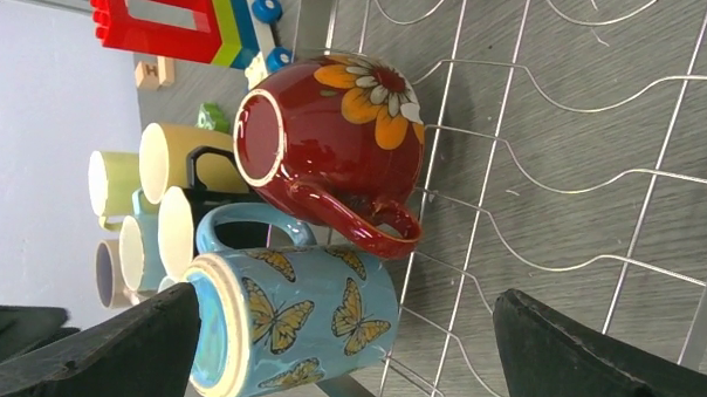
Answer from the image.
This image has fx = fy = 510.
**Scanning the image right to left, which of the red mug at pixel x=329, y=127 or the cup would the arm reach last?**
the cup

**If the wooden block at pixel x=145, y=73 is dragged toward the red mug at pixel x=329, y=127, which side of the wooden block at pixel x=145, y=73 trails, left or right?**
left

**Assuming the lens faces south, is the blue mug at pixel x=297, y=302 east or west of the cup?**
west

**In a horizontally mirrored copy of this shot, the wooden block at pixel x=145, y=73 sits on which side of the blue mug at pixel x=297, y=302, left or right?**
right

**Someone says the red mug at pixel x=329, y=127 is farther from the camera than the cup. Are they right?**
no

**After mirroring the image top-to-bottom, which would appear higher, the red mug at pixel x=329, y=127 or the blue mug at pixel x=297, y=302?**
the blue mug

